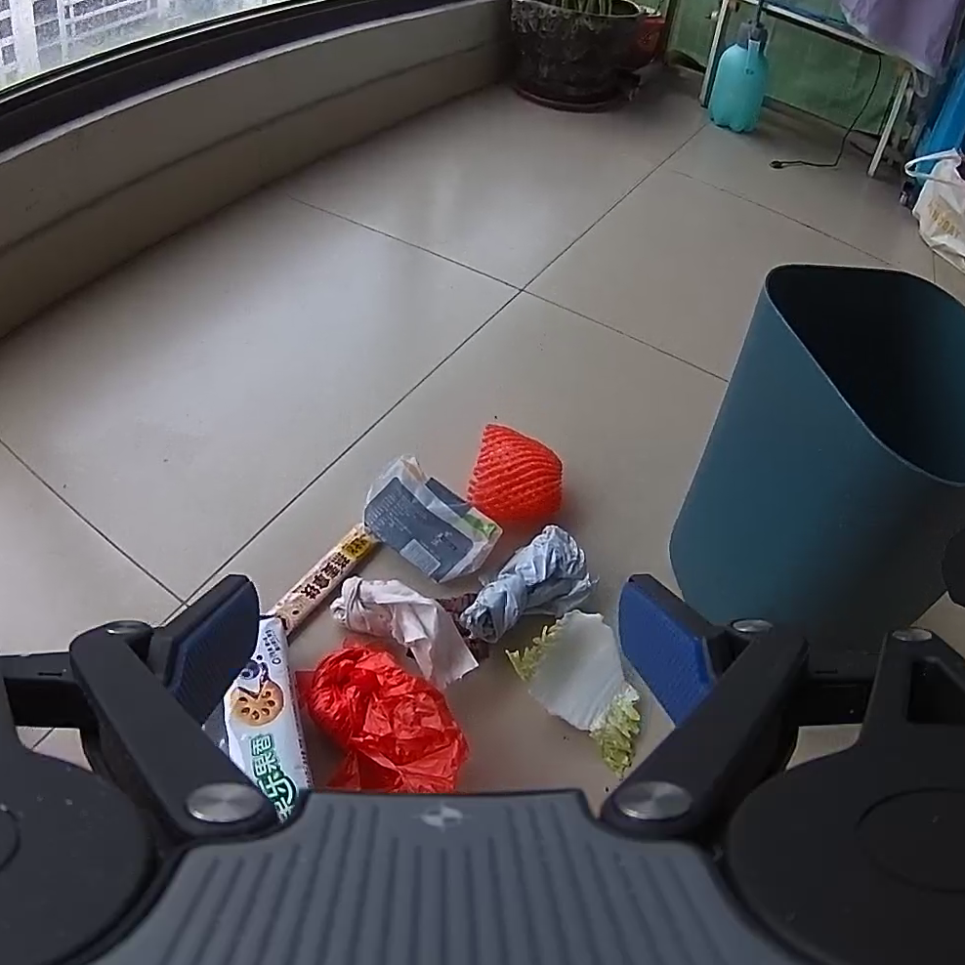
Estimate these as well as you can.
From the camera's view, would pushing the green-and-white snack packet located at <262, 722> on its left side make it slide toward the grey-blue wrapper located at <427, 518>?
Yes
Within the frame, could more equal-width items be lined up side by side to the left of the teal bin located at <868, 467> than to its right?
Yes
If the green-and-white snack packet located at <262, 722> slides left in the image, does the sideways gap between it and the grey-blue wrapper located at <427, 518> get smaller?
No
